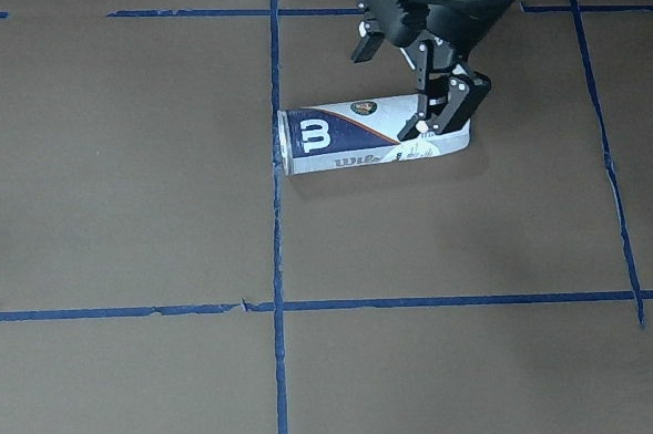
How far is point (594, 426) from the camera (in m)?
0.794
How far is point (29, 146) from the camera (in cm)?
89.6
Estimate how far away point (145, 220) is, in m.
0.868
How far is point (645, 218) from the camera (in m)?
0.894
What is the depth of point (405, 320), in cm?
83.0
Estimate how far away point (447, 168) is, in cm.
91.6
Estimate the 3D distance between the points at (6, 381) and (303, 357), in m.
0.306
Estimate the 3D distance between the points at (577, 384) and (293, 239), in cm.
34.4
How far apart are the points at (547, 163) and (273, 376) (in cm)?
41.3
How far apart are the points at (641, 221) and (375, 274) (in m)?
0.320
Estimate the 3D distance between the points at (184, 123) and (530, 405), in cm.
50.7
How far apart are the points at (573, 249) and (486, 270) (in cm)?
10.8
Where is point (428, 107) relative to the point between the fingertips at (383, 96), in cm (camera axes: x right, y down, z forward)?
3.4, 1.9, -6.2
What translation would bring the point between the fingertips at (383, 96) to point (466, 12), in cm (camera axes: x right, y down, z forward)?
5.4, -4.3, -13.1
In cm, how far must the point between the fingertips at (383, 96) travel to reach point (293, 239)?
22.7
